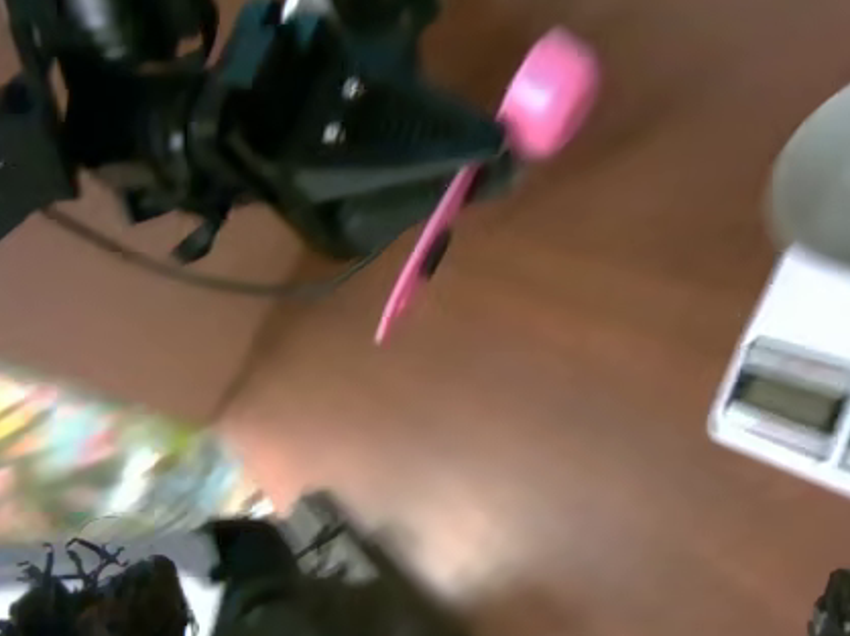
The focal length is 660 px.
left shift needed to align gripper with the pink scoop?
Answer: nope
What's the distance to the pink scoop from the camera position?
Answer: Approximately 0.240 metres.
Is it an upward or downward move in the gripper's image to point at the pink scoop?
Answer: Up, as the camera sees it.
